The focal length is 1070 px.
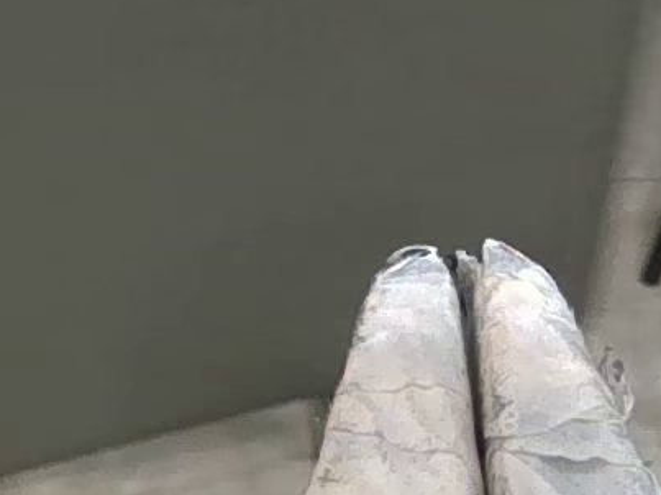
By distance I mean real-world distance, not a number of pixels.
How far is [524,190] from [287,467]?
2.429 ft

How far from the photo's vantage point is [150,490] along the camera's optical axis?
3.523 ft

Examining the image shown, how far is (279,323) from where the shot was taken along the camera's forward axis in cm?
41.0

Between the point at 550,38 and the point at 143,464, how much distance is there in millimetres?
836

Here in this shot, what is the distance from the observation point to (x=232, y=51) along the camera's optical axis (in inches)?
13.22

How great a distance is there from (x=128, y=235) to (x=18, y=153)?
48mm

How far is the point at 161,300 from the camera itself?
384 mm

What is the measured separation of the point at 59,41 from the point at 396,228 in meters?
0.143

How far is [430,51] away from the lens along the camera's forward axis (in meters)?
0.359

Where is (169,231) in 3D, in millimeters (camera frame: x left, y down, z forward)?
(54, -5, 367)

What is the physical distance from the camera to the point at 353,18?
0.342 meters

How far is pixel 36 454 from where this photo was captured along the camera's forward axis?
40.7cm

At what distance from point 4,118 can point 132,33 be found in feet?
0.150

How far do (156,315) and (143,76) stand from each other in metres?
0.094

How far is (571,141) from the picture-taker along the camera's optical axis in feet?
1.322

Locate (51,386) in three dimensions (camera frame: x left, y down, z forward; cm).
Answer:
(10.1, 5.1, 39.0)

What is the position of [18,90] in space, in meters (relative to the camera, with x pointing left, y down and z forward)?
(0.091, -0.045, 0.320)

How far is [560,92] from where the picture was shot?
0.387 meters
